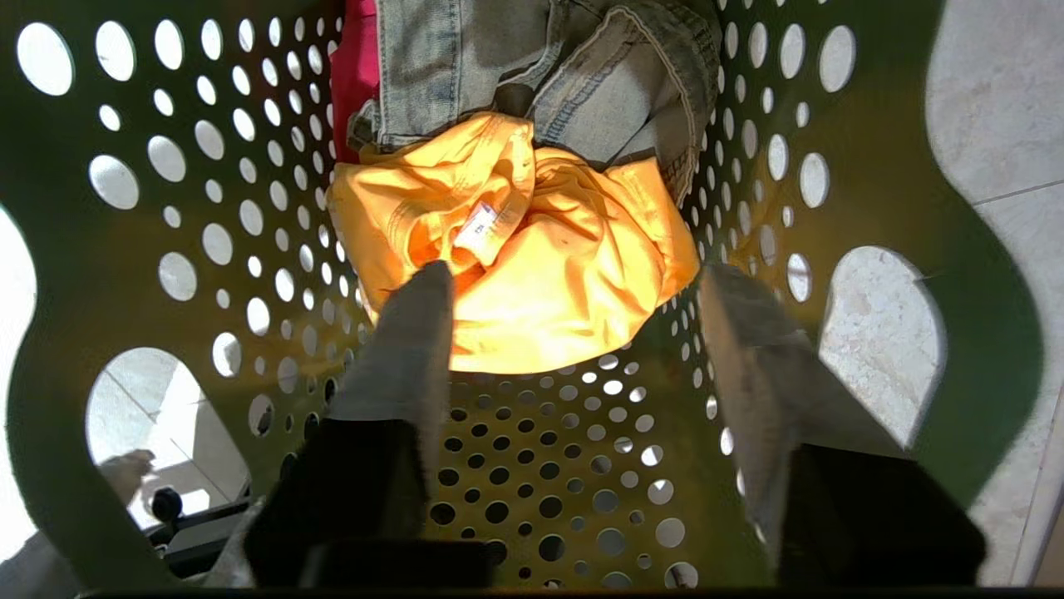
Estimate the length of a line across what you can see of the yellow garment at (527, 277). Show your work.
True size ≈ 16.5 cm
Endpoints: (475, 114), (557, 368)
Size in pixels = √((557 - 475)² + (368 - 114)²) = 267 px
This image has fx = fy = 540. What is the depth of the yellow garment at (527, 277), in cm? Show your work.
Depth = focal length × true size / size in pixels = 540 × 16.5 / 267 = 33.4 cm
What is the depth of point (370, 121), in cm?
30.0
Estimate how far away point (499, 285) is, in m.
0.310
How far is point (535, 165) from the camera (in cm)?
32.0
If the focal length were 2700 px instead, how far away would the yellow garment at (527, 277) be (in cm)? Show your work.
Depth = focal length × true size / size in pixels = 2700 × 16.5 / 267 = 166.9 cm
